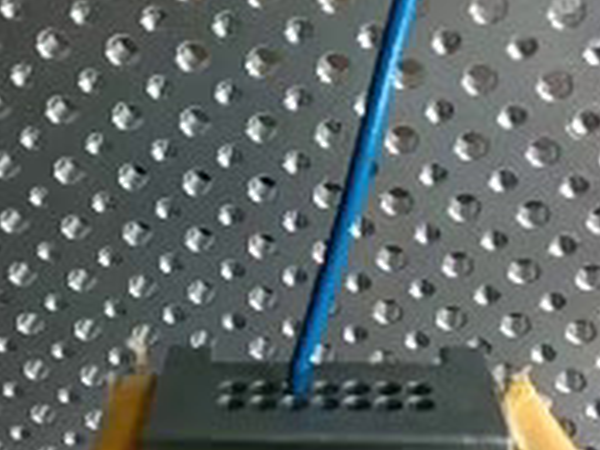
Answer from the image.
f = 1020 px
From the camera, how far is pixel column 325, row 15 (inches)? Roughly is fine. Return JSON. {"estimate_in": 11}
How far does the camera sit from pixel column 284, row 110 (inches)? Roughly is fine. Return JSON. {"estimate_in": 12}
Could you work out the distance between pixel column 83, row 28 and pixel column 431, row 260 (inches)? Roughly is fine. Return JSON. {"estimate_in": 5}
